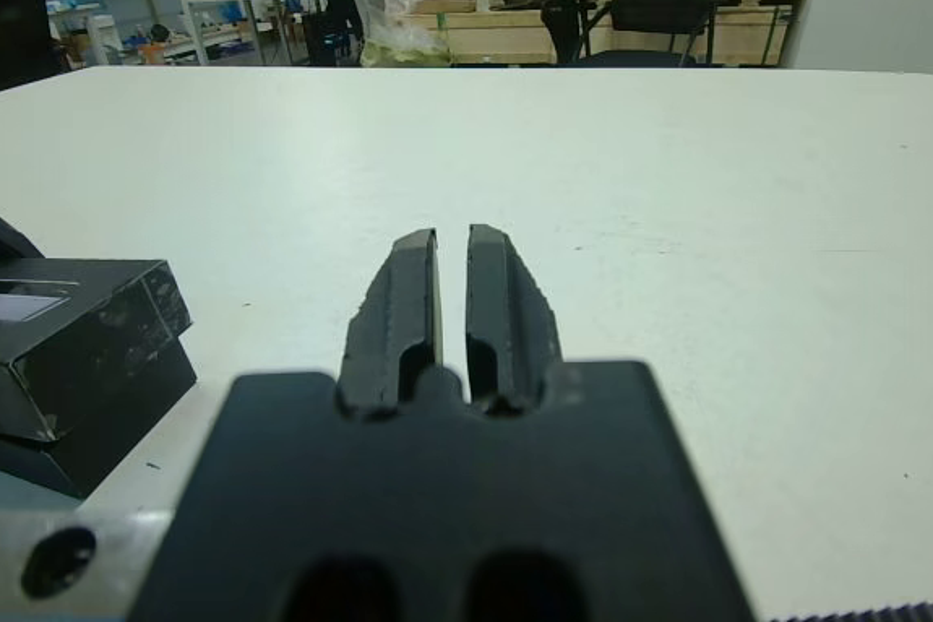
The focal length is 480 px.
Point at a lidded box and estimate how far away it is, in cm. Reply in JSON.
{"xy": [55, 361], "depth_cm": 12.2}
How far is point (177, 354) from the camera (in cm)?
16.6
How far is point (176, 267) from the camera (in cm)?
24.6
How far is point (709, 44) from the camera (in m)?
2.005
